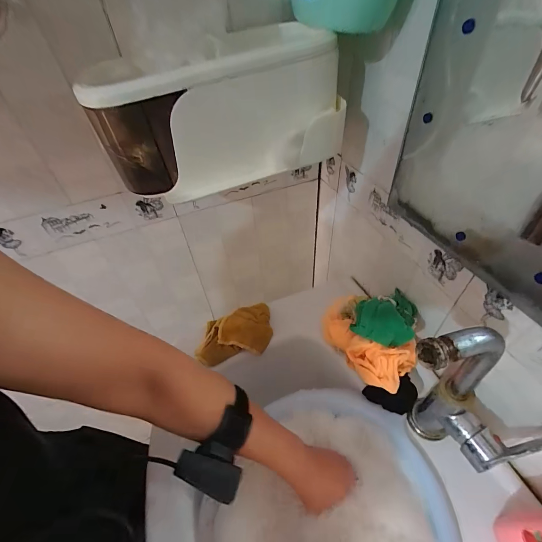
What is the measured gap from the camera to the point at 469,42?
0.909ft

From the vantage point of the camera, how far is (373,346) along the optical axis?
440 mm

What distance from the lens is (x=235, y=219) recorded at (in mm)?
607

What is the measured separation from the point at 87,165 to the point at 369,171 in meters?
0.428

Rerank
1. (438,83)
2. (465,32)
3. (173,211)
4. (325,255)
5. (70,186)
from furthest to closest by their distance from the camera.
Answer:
(325,255) > (173,211) > (70,186) > (438,83) > (465,32)

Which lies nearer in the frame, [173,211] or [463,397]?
[463,397]

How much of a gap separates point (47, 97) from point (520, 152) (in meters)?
1.167

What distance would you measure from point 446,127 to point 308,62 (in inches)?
6.79

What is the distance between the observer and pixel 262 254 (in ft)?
2.249

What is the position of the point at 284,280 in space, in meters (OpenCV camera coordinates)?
(0.034, 0.024, 0.746)

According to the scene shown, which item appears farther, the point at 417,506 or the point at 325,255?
the point at 325,255

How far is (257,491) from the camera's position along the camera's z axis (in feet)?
1.305

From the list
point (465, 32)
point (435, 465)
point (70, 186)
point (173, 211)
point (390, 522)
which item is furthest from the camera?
point (173, 211)

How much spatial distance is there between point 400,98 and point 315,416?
0.450m

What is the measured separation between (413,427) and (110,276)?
0.582m

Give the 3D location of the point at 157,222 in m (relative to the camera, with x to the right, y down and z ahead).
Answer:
(-0.210, -0.089, 0.546)

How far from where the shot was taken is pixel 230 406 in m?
0.339

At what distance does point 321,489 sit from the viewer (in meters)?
0.352

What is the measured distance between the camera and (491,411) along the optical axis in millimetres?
395

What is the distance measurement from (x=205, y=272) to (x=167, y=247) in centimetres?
12.0

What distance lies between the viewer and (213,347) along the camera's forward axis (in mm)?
529

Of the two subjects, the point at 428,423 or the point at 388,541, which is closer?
the point at 388,541

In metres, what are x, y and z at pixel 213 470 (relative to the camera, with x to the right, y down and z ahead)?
(-0.062, 0.213, 0.316)
